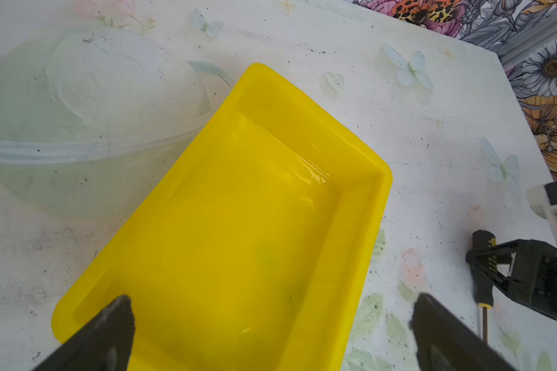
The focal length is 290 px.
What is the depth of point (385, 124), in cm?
41.6
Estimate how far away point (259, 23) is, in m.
0.396
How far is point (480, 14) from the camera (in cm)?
58.8
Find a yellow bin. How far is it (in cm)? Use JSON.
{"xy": [238, 258], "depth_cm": 26.6}
